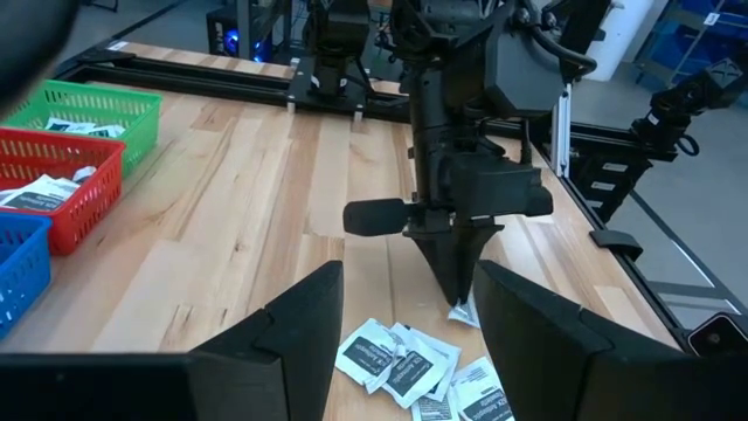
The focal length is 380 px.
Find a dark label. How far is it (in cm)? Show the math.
Location: (372, 358)
Edge pixels: (351, 343), (385, 367)
Apparent span = √((385 − 351)² + (367 − 343)²) = 42 px
Real span ≈ 3.1 cm
Depth = focal length × real span / apparent span = 380 × 3.1 / 42 = 28.0 cm
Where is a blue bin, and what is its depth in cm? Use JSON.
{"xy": [25, 249], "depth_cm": 25.2}
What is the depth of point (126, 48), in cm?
68.2
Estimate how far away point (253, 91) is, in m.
0.599
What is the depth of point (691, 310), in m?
1.623
